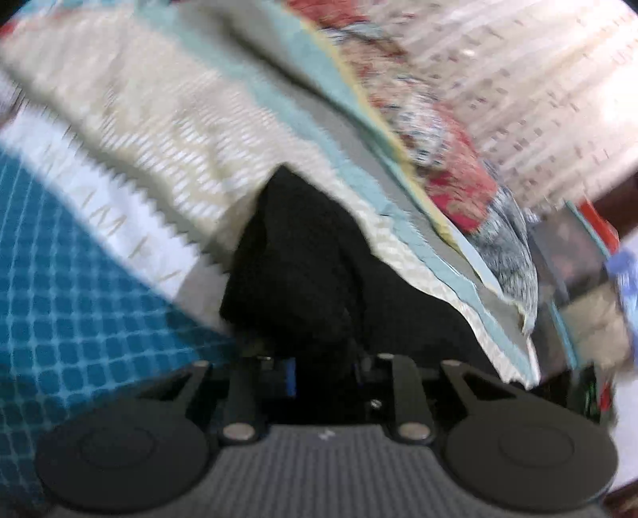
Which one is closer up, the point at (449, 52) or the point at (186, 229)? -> The point at (186, 229)
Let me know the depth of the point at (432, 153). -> 620 millimetres
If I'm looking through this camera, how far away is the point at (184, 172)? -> 194 millimetres
